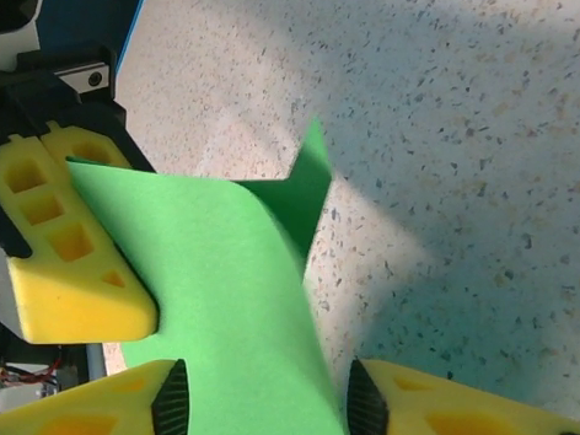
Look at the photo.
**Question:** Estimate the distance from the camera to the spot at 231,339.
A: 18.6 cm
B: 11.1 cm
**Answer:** B

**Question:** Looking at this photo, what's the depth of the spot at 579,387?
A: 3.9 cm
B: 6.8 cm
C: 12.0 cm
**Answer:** C

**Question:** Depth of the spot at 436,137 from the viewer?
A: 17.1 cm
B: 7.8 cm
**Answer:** A

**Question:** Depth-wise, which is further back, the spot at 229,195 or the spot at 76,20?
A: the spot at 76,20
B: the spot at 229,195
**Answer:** A

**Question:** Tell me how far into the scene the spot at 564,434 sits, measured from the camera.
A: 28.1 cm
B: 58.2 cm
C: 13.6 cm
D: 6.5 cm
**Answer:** D

